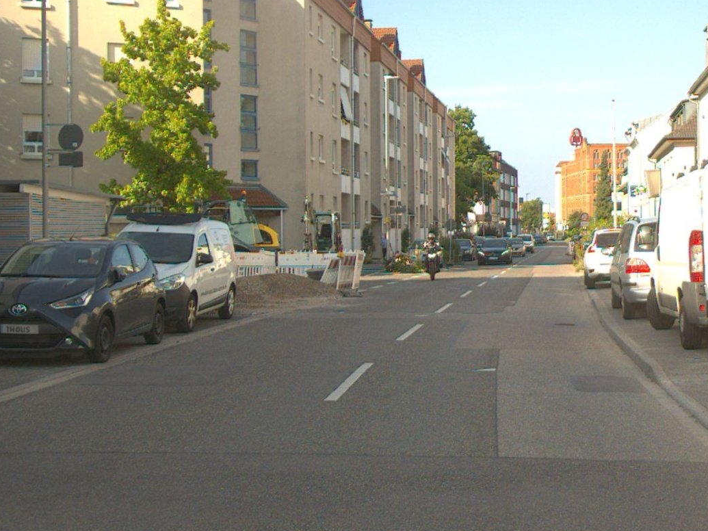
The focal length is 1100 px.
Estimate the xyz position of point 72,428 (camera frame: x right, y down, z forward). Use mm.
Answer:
(-2214, 1221, 9074)

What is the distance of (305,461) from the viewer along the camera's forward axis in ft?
24.4

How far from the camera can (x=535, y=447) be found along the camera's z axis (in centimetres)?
796

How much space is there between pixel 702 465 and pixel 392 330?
1063cm

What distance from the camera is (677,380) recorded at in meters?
11.7

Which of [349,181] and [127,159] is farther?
[349,181]

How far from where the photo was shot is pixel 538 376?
12.1 m

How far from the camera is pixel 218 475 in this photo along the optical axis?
23.3 ft

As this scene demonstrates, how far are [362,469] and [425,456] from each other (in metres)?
0.66

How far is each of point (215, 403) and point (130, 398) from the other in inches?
42.2

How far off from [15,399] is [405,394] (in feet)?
11.8

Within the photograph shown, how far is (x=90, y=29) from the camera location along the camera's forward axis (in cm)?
4436

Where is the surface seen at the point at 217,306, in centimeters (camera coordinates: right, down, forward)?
(-239, 67, 1978)

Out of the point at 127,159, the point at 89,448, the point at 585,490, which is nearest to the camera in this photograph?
the point at 585,490

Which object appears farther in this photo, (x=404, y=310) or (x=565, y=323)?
(x=404, y=310)

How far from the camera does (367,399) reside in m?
10.4

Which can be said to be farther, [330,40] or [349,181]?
[349,181]

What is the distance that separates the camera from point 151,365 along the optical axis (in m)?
13.4

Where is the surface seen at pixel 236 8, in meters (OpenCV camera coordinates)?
(-5.19, -10.89, 49.64)

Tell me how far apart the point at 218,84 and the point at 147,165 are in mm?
4015

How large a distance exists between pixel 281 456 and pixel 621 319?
12148 mm

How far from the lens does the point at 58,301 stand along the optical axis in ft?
44.0

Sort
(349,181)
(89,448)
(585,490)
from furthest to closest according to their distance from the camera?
(349,181), (89,448), (585,490)
